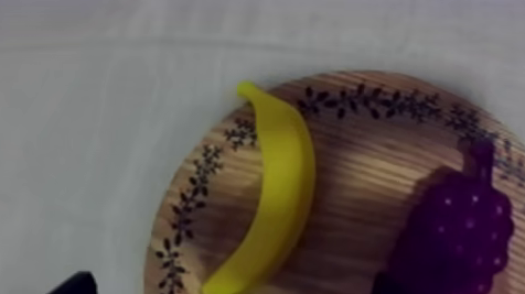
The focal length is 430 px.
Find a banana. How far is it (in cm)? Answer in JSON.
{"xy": [260, 253], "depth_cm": 26.5}
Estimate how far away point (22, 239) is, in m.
0.377
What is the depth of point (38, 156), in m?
0.371
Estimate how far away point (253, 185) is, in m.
0.297
